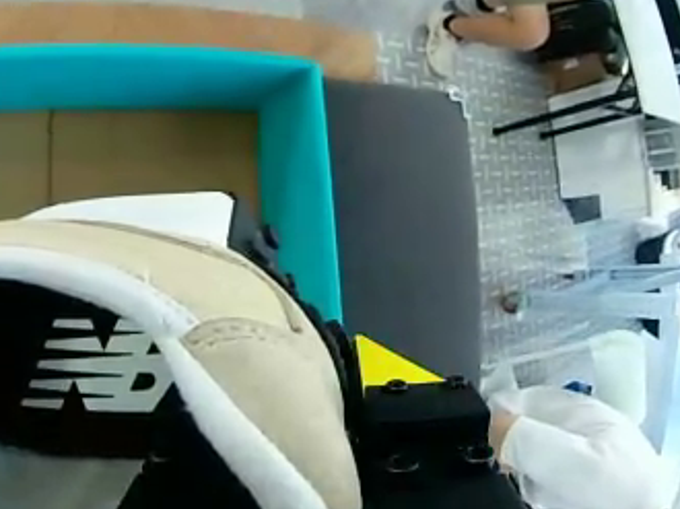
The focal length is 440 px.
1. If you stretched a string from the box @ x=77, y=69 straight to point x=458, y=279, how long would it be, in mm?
512
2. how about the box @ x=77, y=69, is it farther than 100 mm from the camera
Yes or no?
yes
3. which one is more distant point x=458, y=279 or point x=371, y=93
point x=458, y=279
